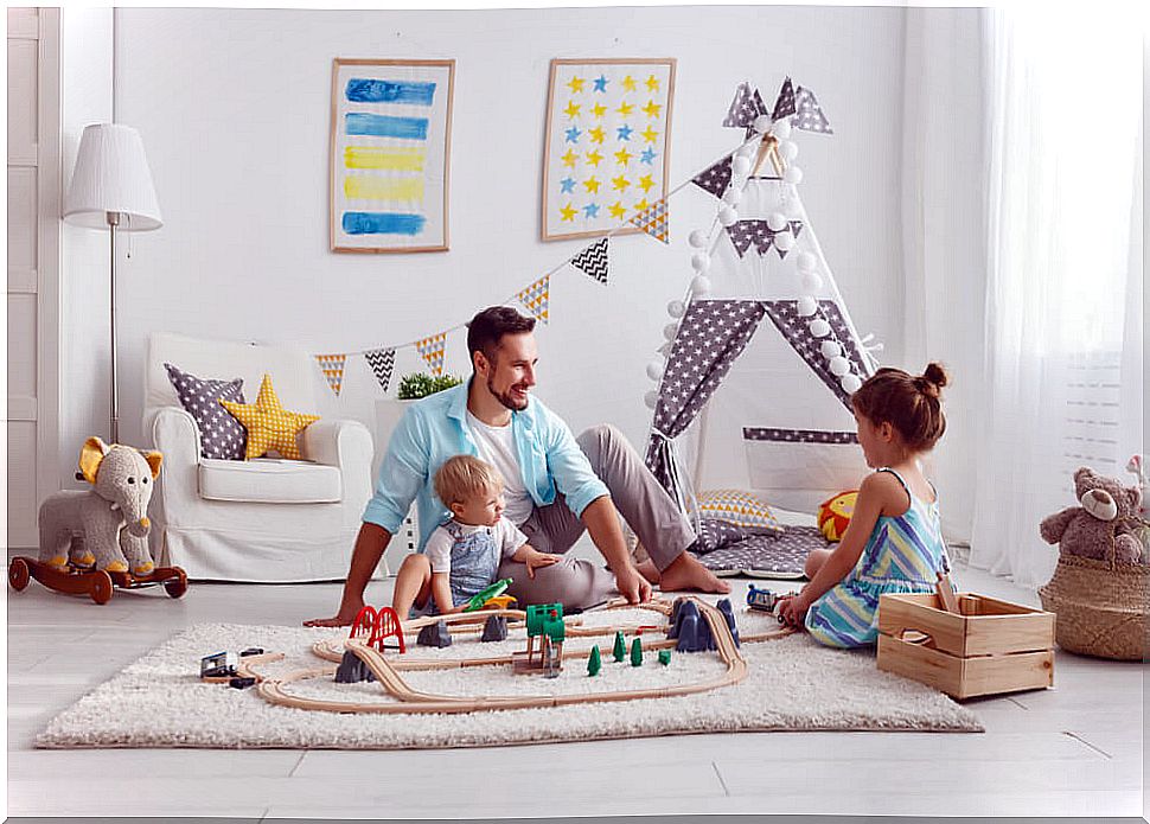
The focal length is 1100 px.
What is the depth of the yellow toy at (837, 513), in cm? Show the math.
Edges: (848, 490), (828, 543)
Physical size ≈ 17.7 cm
Apparent size = √((848 − 828)² + (543 − 490)²) = 57 px
Depth = focal length × physical size / apparent size = 1100 × 17.7 / 57 = 341.6 cm
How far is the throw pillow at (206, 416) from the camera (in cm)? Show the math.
Edges: (165, 363), (243, 459)
Physical size ≈ 36.8 cm
Apparent size = √((243 − 165)² + (459 − 363)²) = 124 px
Depth = focal length × physical size / apparent size = 1100 × 36.8 / 124 = 326.5 cm
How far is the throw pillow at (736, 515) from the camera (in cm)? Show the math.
Edges: (698, 501), (783, 526)
Physical size ≈ 28.9 cm
Apparent size = √((783 − 698)² + (526 − 501)²) = 89 px
Depth = focal length × physical size / apparent size = 1100 × 28.9 / 89 = 357.2 cm
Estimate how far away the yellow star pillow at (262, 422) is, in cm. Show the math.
Edges: (261, 382), (302, 458)
Physical size ≈ 26.6 cm
Apparent size = √((302 − 261)² + (458 − 382)²) = 86 px
Depth = focal length × physical size / apparent size = 1100 × 26.6 / 86 = 340.2 cm
